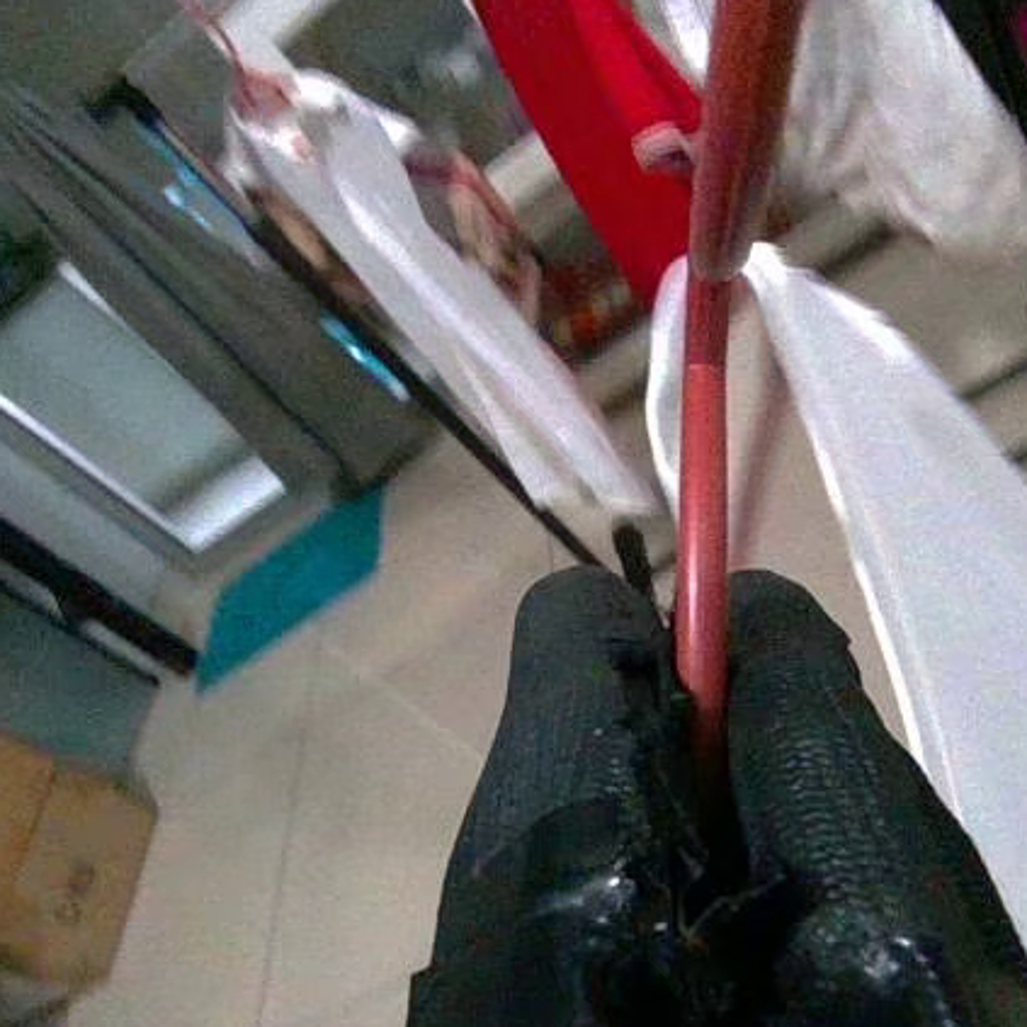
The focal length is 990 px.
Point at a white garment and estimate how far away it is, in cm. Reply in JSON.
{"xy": [326, 156], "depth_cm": 93.7}
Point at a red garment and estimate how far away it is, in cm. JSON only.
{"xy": [588, 74], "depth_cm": 83.9}
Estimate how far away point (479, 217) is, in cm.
87.2
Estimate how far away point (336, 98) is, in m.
0.847
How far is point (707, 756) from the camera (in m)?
0.071
